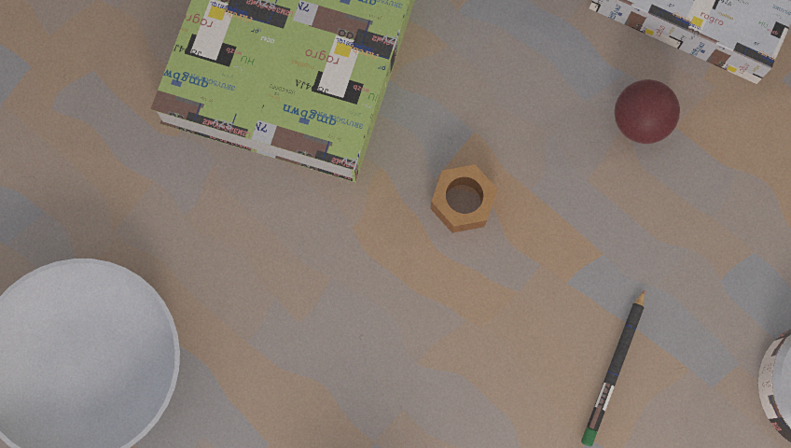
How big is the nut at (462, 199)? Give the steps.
Physical size: about 4.7 cm
Opposite edges: (452, 232), (474, 164)
Size in the image = sqrt((474 - 452)^2 + (232 - 164)^2) = 71 px
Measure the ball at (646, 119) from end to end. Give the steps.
Physical size: about 4.1 cm
Opposite edges: (646, 79), (646, 143)
Size in the image = 143 - 79 = 64 px
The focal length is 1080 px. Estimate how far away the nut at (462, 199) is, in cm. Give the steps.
Distance from the camera = focal length * physical size / size in the image = 1080 * 4.7 / 71 = 71.5 cm
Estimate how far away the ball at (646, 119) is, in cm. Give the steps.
Distance from the camera = focal length * physical size / size in the image = 1080 * 4.1 / 64 = 69.2 cm
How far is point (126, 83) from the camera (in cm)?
74.2
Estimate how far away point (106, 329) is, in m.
0.70
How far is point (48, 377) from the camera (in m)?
0.69
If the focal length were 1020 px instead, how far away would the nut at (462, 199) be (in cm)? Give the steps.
Distance from the camera = focal length * physical size / size in the image = 1020 * 4.7 / 71 = 67.5 cm
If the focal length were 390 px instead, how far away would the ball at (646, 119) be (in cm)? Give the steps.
Distance from the camera = focal length * physical size / size in the image = 390 * 4.1 / 64 = 25.0 cm
